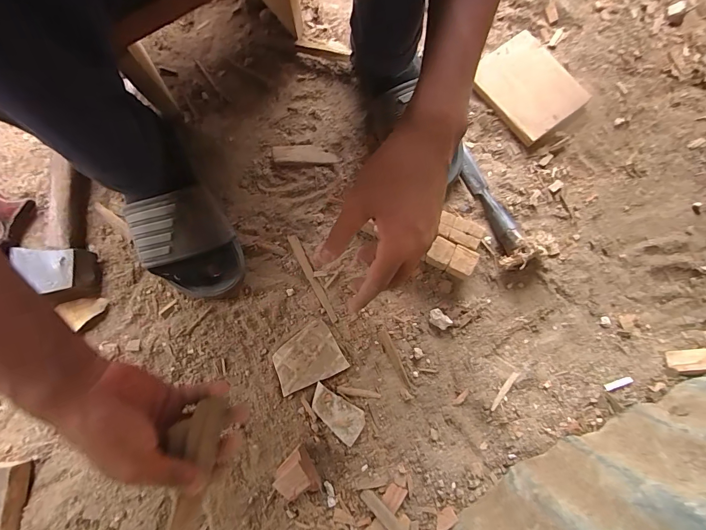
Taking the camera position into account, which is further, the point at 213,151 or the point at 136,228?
the point at 213,151

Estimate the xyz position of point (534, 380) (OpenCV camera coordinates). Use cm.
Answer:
(22.7, 14.4, 44.7)

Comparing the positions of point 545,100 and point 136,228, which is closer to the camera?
point 136,228

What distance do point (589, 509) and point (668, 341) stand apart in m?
0.258

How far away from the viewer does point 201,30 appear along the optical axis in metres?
0.538

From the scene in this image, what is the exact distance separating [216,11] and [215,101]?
0.503ft

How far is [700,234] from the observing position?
0.473 m

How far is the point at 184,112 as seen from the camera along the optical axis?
1.640 ft

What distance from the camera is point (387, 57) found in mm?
432

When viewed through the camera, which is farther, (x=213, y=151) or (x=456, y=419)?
(x=213, y=151)

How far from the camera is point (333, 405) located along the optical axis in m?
0.438

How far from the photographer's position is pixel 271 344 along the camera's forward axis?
46.7 centimetres

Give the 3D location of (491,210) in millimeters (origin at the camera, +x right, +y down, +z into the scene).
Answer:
(183, -72, 473)

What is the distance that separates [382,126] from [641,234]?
38.0cm

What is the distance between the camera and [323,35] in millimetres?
531

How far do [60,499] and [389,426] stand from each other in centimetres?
40.1

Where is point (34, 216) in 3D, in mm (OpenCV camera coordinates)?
(-429, -65, 480)

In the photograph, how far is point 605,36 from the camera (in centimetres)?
52.5

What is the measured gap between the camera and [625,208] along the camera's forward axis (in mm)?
488

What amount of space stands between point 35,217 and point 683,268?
2.852 feet

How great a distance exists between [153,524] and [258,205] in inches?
16.13
